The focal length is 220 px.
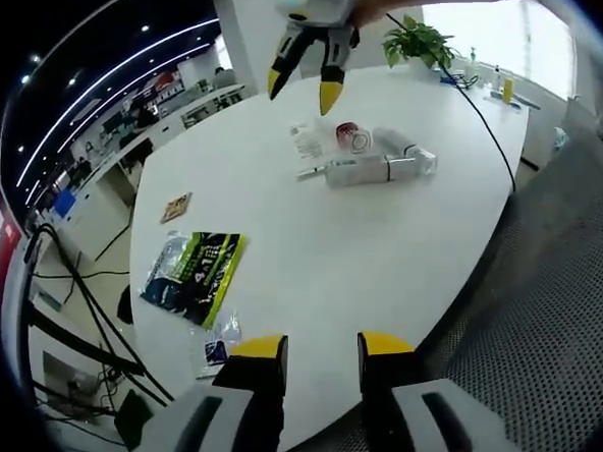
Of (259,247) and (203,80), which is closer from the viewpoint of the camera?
(259,247)

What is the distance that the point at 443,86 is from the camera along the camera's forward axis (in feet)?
2.136

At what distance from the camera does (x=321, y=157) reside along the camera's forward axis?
33.3 centimetres

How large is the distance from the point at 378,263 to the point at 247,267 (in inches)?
5.29

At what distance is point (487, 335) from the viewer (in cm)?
10.9

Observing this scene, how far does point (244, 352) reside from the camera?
7.7 cm

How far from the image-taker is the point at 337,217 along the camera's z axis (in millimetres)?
239

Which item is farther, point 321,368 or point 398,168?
point 398,168

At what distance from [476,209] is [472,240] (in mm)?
55

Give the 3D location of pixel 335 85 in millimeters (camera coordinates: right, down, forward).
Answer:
(38, -175, 222)

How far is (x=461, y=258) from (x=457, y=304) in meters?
0.050

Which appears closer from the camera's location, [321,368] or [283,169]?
[321,368]

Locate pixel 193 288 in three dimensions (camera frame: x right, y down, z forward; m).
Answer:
(-0.125, 0.069, 0.216)

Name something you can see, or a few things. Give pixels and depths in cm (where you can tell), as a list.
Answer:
- flat clear packet [305, 143]
- grey mesh chair [554, 316]
- white desk [320, 244]: 21.9 cm
- potted plant [417, 43]
- clear pump bottle [376, 169]
- red-capped jar [348, 135]: 32.4 cm

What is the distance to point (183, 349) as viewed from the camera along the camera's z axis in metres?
0.168

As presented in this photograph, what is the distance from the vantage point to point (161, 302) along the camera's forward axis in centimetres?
21.3

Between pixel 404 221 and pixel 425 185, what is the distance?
75mm

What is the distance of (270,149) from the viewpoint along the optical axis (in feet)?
1.337
